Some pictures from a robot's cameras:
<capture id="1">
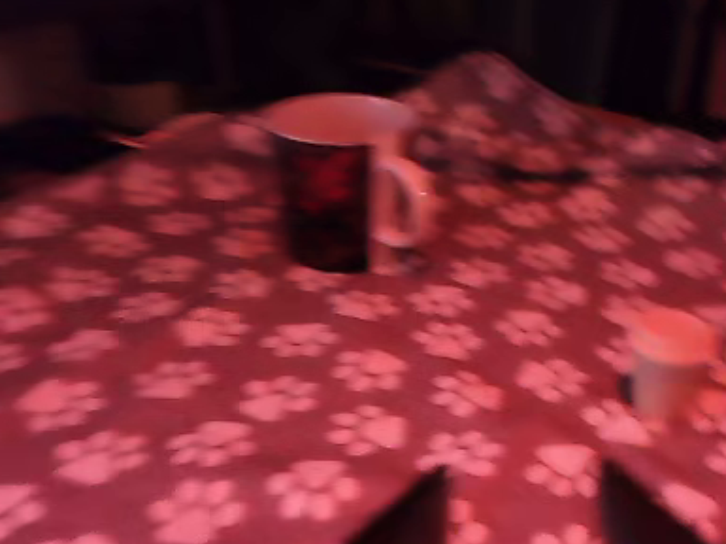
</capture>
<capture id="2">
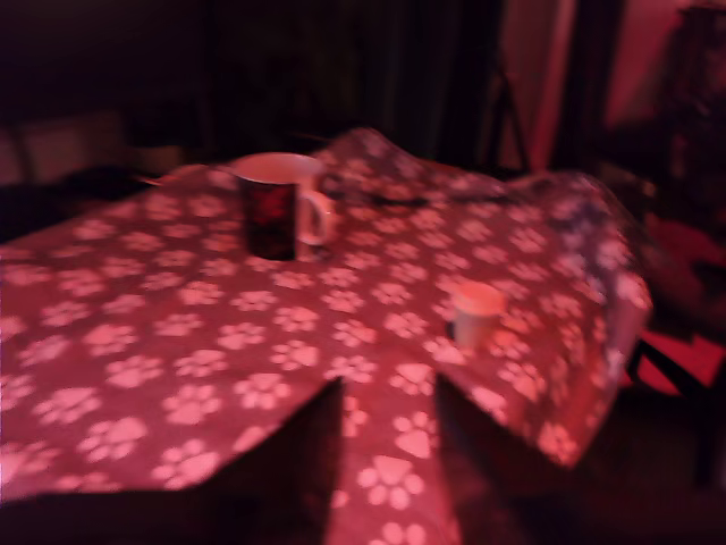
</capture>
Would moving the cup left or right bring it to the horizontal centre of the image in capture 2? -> left
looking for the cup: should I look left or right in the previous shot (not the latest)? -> right
